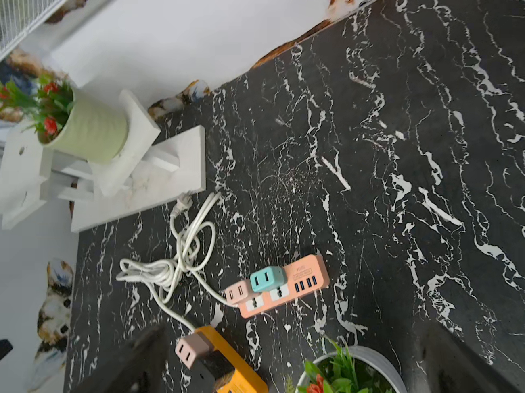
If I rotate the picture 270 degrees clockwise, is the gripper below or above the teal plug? Above
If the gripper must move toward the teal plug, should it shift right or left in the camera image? Left
